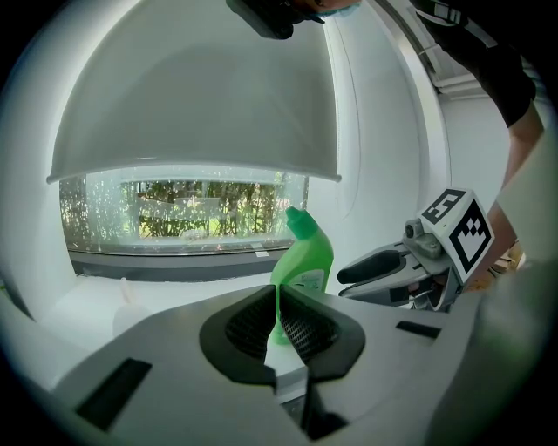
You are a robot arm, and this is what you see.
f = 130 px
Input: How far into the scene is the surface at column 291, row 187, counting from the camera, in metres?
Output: 0.588 m
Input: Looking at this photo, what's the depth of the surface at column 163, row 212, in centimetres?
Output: 45.7 cm
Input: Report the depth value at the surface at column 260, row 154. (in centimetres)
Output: 25.0 cm
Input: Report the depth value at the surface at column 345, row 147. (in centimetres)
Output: 32.5 cm
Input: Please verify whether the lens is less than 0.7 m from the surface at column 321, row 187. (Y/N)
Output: Y
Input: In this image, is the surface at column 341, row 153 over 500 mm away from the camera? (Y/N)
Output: N
